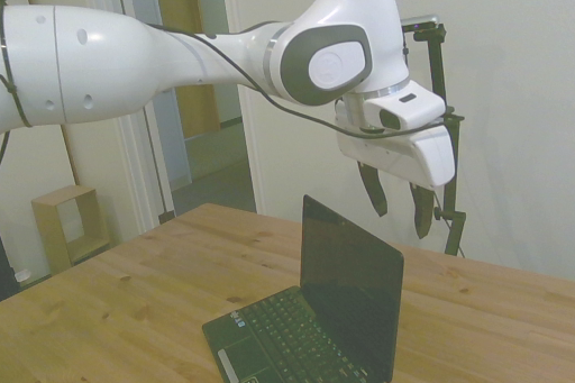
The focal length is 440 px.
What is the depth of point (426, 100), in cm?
52.0
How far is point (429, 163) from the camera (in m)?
0.512
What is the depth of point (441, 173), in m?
0.520
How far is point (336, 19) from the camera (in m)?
0.489
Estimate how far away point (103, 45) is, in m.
0.383
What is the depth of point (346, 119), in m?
0.635
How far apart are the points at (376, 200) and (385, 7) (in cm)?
29.2
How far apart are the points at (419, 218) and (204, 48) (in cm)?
35.4
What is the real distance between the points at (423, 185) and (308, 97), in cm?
19.7
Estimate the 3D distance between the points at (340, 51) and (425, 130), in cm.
13.7
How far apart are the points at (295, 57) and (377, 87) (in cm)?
11.9
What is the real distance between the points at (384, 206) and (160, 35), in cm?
41.4
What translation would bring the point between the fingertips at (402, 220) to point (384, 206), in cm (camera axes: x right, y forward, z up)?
-1.8, 3.2, 1.8
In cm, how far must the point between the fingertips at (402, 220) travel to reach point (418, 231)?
4.5
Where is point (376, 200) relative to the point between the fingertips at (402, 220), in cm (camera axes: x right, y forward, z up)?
-3.3, 2.2, 2.7
